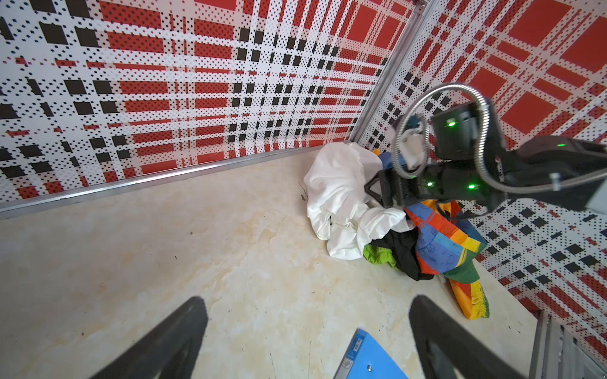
How deep is the black cloth at [397, 241] relative to the fingertips, in the gripper's pointing direction?
Approx. 11.5 inches.
In which direction and by how much should the end effector translate sideways to align with the lime-green cloth at [378, 255]?
Estimate: 6.5 inches to the right.
How much do the fingers need to go left or right to get in line with the black cloth at [397, 241]?
Around 7.7 inches to the right.
Along the approach axis only, how far from the fingertips to the lime-green cloth at [378, 255]?
11.9 inches or so.
